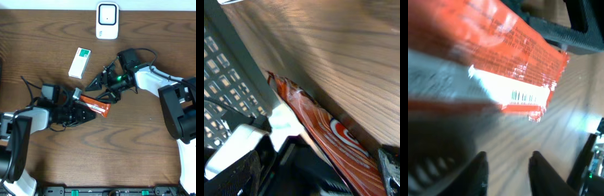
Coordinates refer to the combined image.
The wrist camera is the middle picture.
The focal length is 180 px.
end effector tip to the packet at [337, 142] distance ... 0.020 m
